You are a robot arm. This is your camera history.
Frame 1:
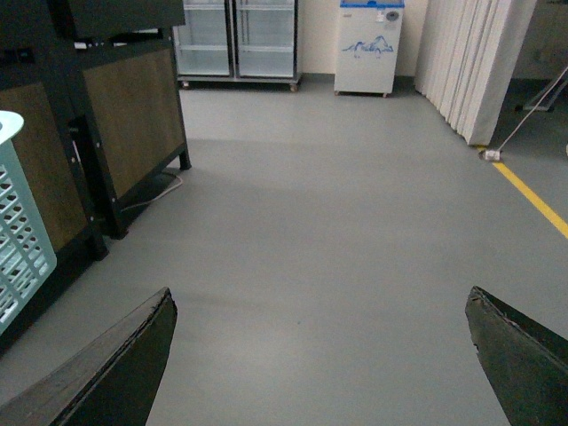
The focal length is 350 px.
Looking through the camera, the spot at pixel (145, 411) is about eight centimetres away.
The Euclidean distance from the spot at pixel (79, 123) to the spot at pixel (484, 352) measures one hundred twenty-one centimetres.
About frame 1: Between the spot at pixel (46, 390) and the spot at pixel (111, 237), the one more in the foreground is the spot at pixel (46, 390).
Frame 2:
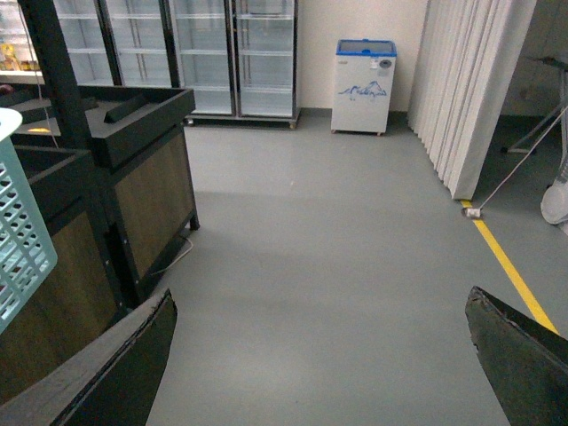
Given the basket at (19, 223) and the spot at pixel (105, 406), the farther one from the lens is the basket at (19, 223).
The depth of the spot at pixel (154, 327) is eight centimetres.
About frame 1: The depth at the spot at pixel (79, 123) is one hundred five centimetres.
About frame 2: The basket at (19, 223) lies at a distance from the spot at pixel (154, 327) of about forty-five centimetres.
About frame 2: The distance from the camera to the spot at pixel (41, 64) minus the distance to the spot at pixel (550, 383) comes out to seventy-nine centimetres.
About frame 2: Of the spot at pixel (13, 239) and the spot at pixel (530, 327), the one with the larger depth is the spot at pixel (13, 239).
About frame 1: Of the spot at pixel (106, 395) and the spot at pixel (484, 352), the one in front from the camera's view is the spot at pixel (106, 395).
